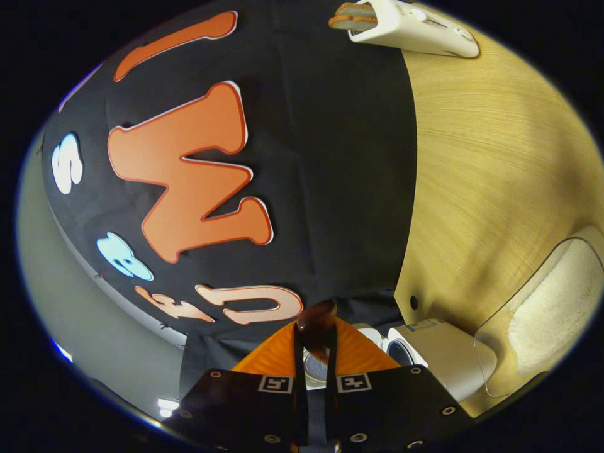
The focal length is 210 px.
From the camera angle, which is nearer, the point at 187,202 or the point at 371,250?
the point at 187,202

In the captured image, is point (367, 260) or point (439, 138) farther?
point (367, 260)

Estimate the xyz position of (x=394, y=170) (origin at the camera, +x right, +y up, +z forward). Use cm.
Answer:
(20.1, 14.1, 39.5)

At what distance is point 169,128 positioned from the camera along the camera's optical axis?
0.266 meters

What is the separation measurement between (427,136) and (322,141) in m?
0.249

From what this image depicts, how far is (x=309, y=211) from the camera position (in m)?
0.410

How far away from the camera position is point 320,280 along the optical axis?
53.2 centimetres

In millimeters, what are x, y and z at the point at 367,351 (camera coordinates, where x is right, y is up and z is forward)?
(35, -78, 87)

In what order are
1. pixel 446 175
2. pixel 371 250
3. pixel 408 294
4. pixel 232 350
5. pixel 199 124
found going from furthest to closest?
pixel 232 350 > pixel 408 294 > pixel 371 250 > pixel 446 175 > pixel 199 124

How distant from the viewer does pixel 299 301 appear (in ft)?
1.879

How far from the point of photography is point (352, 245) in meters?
0.478

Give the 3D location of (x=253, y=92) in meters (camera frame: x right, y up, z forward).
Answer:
(-0.088, 0.260, 0.267)

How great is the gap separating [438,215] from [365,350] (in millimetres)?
432

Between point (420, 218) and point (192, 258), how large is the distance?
0.600 meters

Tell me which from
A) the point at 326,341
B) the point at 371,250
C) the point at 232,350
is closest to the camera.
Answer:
the point at 326,341

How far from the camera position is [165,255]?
0.432 metres

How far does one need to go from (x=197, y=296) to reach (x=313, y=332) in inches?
22.95

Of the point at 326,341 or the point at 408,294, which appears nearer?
the point at 326,341

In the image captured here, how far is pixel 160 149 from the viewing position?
0.935ft

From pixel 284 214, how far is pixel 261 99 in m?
0.259

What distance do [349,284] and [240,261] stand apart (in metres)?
0.326

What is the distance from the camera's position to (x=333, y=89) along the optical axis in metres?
0.284

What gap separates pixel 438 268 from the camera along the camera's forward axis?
419 millimetres
